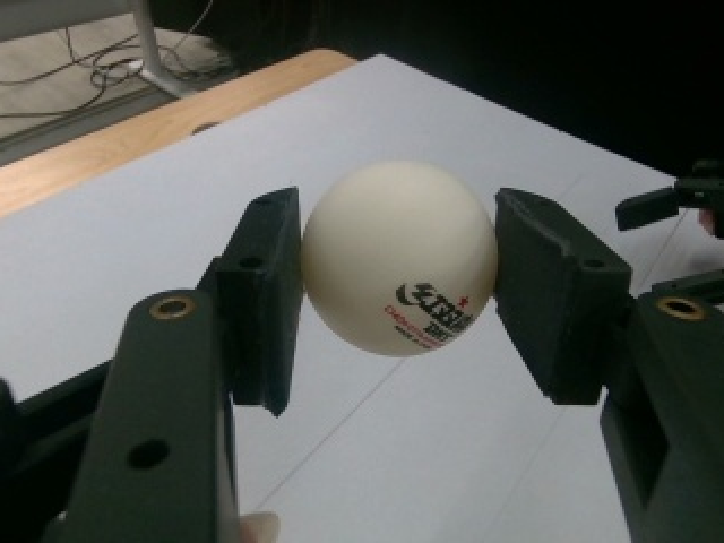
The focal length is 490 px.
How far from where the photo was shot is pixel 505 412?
0.939 feet

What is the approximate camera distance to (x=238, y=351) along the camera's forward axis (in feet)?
0.281

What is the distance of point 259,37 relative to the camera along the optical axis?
1834 millimetres

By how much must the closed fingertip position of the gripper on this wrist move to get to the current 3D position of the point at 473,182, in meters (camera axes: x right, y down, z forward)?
(0.097, -0.077, 0.340)

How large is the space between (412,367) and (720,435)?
25.2 cm

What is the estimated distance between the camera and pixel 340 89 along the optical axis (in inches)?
21.95

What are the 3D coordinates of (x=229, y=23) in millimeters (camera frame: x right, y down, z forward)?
(-496, -931, 1840)

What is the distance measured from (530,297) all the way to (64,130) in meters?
1.981

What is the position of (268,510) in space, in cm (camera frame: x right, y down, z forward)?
(-4.6, 11.6, 23.9)

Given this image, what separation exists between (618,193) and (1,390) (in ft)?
1.610

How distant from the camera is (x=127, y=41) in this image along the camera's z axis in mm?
2206

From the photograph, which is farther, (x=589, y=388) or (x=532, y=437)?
(x=532, y=437)

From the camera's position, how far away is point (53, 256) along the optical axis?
13.67 inches

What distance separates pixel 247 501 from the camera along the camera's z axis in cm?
24.1

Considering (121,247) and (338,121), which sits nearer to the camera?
(121,247)

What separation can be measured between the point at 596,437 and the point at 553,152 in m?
0.311

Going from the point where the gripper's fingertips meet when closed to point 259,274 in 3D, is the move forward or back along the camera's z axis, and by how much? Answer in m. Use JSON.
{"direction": "back", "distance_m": 0.027}

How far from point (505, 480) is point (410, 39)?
1.466m

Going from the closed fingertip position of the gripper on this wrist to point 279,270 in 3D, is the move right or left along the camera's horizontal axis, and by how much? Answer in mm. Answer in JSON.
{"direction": "left", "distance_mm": 20}

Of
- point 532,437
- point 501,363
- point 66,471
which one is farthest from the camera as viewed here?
point 501,363

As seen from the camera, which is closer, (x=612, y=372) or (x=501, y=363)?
(x=612, y=372)

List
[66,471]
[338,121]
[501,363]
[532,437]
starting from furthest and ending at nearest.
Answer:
[338,121] → [501,363] → [532,437] → [66,471]

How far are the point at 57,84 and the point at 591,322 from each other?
232.6 centimetres

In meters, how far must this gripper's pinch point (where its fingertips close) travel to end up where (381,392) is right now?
0.197

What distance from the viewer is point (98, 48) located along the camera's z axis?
7.068 ft

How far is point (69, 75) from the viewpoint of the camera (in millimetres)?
1968

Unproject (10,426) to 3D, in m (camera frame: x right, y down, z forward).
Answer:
(-0.045, 0.020, 0.063)
